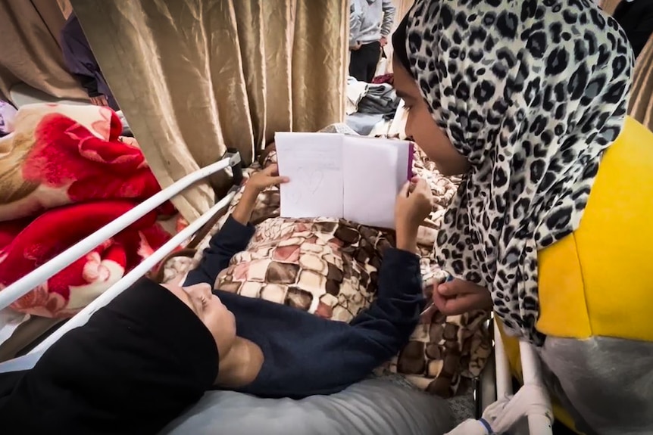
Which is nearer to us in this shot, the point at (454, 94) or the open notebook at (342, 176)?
point at (454, 94)
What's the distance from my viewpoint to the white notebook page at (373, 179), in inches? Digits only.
45.4
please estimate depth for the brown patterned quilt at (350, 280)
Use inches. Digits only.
45.0
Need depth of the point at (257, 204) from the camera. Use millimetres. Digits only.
1380
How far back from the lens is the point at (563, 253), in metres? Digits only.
0.732
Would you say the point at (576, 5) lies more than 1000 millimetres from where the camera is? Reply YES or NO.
NO.
